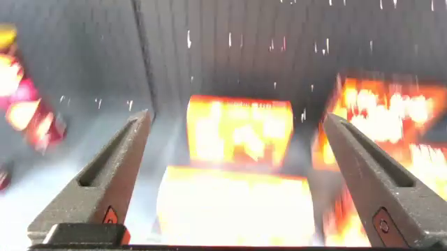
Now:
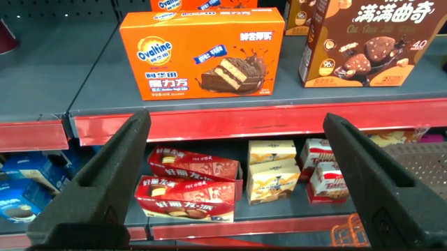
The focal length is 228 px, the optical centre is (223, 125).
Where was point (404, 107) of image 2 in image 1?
out of view
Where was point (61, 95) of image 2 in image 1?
hidden
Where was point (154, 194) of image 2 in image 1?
out of view
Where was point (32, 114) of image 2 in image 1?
hidden
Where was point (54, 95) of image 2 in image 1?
hidden
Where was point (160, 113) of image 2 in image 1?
out of view
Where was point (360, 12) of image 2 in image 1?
hidden
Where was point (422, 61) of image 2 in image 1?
out of view
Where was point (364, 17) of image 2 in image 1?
hidden
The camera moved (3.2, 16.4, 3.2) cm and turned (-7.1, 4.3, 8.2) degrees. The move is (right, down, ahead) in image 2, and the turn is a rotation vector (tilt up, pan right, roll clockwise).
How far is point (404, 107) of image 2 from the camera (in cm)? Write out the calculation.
Match in image 1: out of view, so can't triangulate
Depth by eye ≈ 31.0 cm
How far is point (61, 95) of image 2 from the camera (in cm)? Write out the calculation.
Match in image 1: hidden, so can't triangulate
Depth by eye ≈ 32.1 cm
